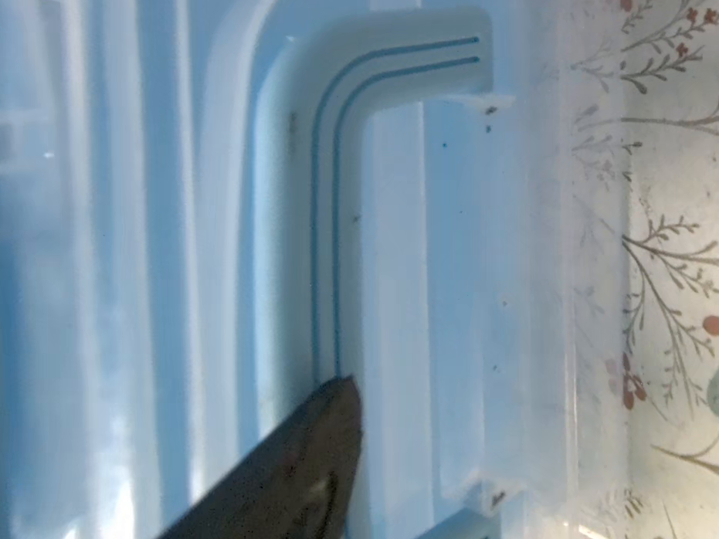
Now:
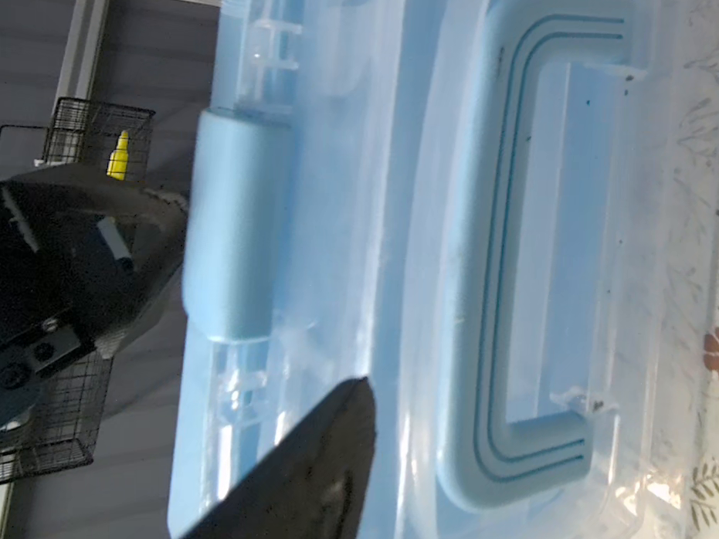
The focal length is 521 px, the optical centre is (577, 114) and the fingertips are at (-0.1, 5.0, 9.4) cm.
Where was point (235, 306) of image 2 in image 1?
out of view
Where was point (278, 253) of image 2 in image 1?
[5, 439]
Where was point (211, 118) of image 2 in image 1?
out of view
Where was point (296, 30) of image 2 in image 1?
out of view
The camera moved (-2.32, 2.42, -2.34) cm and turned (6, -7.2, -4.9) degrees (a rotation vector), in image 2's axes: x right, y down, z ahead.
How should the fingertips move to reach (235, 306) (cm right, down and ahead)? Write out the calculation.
In image 1: out of view, so can't triangulate
Depth by eye ≈ 11.4 cm
Right of the camera ≈ -7.5 cm
Down from the camera ≈ 3.9 cm
From the fingertips = (right, down, depth) - fingertips = (-7.5, 3.9, 11.4) - (-0.1, 5.0, 9.4) = (-7.4, -1.1, 2.0) cm
Is that point where the fingertips would close? no
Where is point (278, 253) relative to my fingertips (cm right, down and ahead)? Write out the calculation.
In image 1: (5, 439)
Lens distortion: small
Without the rotation = (5, 439) rotated by (-6, 7.2, 4.9) degrees = (78, 427)
Disparity in x = 78 - 278 = -200 px
Pixels from centre = 78 - 577 = -499 px
Depth = (focal length · move right - pixels from centre · move ahead) / disparity = (521 · (-2.32) - (-499) · (-2.34)) / (-200) = (-1208.72 - 1167.66) / (-200) = -2376.38 / (-200) = 11.9 cm
Right of the camera ≈ -6.8 cm
Down from the camera ≈ 3.0 cm
From the fingertips = (right, down, depth) - fingertips = (-6.8, 3.0, 11.9) - (-0.1, 5.0, 9.4) = (-6.7, -2.0, 2.5) cm
Is that point where the fingertips would close? no
